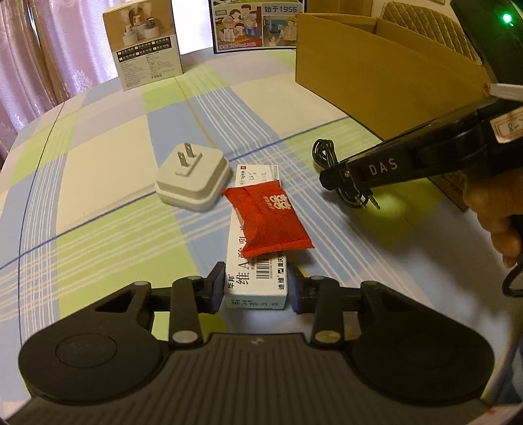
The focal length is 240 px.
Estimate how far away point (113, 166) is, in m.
0.266
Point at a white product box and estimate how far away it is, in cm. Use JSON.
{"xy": [140, 31], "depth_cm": 32.3}
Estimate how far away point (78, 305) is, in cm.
16.2
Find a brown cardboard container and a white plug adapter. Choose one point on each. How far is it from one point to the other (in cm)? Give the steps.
Brown cardboard container: at (387, 76), depth ≈ 21.9 cm
White plug adapter: at (193, 176), depth ≈ 21.3 cm
Difference in the image plane ≈ 24.0 cm
Depth difference = 21.9 - 21.3 = 0.6 cm
Total distance = √(difference in the image plane² + depth difference²) = √(24.0² + 0.6²) = 24.0 cm
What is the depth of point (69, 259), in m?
0.189
